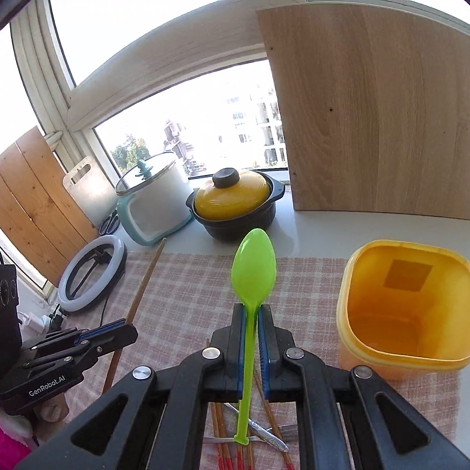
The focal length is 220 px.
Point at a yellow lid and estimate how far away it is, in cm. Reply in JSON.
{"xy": [230, 195], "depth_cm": 38.0}
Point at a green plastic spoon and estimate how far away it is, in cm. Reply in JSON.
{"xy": [255, 260], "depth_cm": 11.6}
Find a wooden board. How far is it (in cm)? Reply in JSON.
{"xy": [399, 111], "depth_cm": 25.1}
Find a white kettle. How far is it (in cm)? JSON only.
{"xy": [154, 189], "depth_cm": 42.1}
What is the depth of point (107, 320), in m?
0.379
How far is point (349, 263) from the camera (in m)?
0.182
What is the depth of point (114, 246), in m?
0.492
